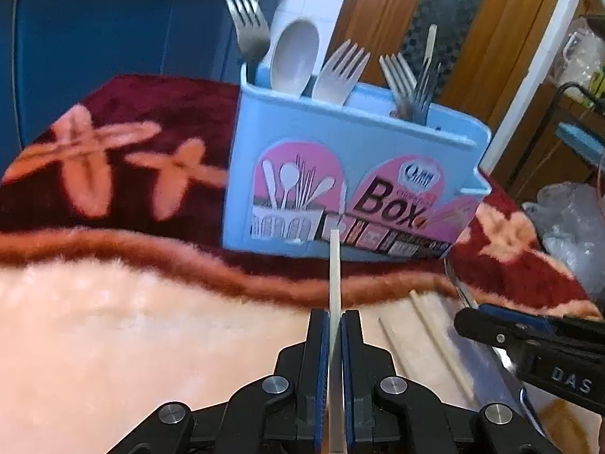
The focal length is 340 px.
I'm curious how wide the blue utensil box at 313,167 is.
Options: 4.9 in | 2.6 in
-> 4.9 in
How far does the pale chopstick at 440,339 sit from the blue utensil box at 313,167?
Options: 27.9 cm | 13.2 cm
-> 13.2 cm
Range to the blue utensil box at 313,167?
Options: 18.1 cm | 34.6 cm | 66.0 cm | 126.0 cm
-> 18.1 cm
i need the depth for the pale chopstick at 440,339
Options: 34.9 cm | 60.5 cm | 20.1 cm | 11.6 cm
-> 20.1 cm
